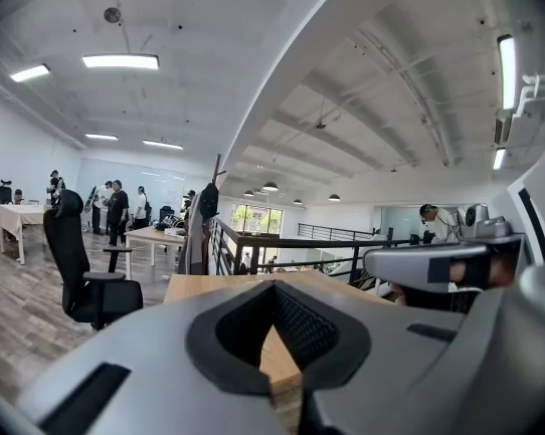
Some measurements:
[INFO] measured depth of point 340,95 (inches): 89.7
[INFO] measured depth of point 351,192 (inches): 249.7
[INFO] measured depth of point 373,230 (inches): 234.8
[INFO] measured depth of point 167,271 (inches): 90.3
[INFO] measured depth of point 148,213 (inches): 157.4
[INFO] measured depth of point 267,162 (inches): 237.7
